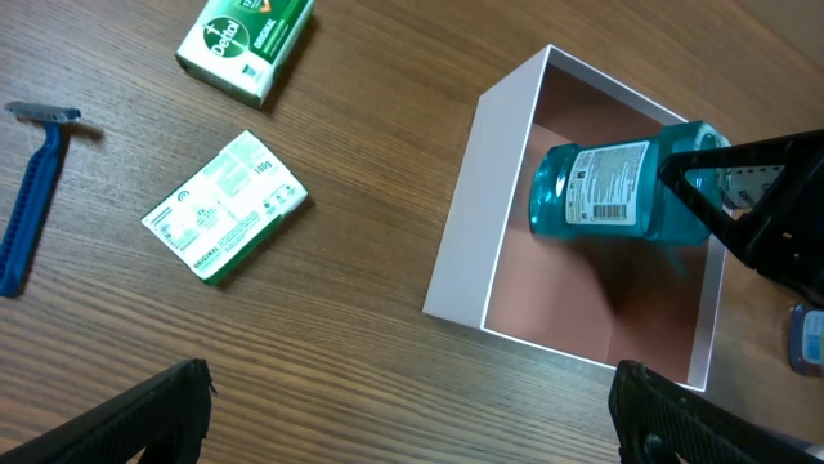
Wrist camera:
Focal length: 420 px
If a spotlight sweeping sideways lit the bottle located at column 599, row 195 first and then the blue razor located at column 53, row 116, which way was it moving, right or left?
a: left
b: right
a
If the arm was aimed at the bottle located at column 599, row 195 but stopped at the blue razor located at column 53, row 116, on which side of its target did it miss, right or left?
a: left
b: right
a
